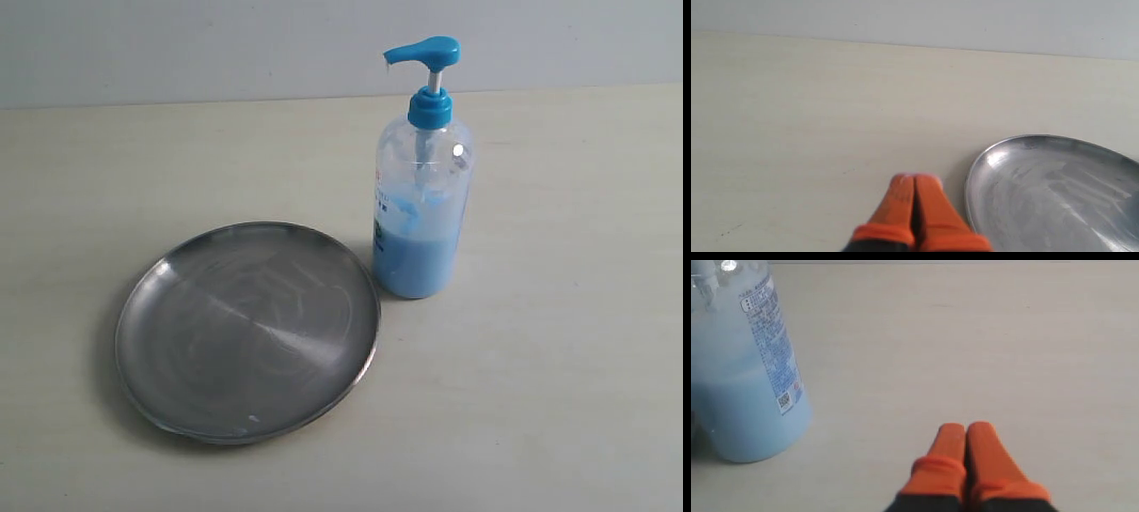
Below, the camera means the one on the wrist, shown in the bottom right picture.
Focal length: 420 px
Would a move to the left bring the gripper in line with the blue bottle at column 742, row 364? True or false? true
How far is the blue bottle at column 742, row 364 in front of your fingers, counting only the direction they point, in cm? 18.7 cm
